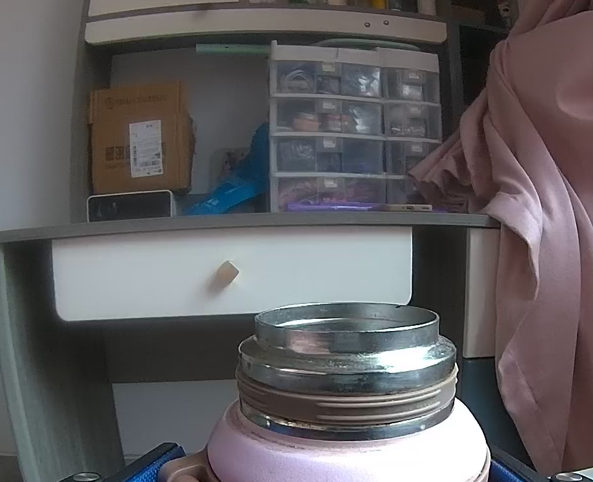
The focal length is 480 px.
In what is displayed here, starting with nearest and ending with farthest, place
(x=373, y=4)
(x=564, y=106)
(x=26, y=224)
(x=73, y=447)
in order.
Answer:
1. (x=564, y=106)
2. (x=73, y=447)
3. (x=373, y=4)
4. (x=26, y=224)

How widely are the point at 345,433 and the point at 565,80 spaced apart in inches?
36.28

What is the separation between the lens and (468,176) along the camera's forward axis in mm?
980

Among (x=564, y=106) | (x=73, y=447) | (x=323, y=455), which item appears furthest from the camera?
(x=73, y=447)

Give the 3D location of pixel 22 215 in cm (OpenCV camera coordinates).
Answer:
(-82.1, -10.9, 130.0)

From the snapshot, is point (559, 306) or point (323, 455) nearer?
point (323, 455)

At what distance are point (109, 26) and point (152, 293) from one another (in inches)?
30.05

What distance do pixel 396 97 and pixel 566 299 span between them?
1.996ft

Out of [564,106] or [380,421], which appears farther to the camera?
[564,106]

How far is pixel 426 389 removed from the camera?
3.80 inches

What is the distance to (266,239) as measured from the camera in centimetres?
74.9

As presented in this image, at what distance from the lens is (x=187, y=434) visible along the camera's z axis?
4.377ft

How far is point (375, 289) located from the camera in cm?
77.0

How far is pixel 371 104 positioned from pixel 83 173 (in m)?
0.71

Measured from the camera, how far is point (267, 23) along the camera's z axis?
3.640 ft

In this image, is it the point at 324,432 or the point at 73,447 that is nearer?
the point at 324,432

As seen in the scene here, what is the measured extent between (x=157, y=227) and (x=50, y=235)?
0.615 feet

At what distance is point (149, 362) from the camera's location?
1315 mm

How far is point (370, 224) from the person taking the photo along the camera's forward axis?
0.76 meters

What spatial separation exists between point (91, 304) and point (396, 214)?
20.11 inches

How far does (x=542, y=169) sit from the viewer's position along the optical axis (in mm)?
817

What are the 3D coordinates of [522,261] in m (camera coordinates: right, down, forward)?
(0.365, 0.023, 0.733)

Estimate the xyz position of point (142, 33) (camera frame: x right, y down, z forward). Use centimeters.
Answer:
(-38.4, -52.6, 109.7)
